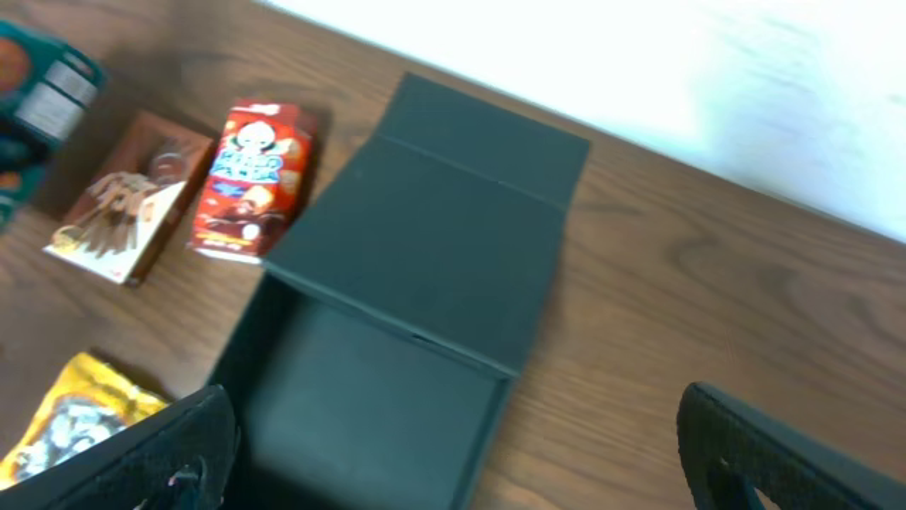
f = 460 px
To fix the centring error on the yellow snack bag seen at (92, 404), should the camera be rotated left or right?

left

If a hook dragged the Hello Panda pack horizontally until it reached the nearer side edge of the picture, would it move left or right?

left

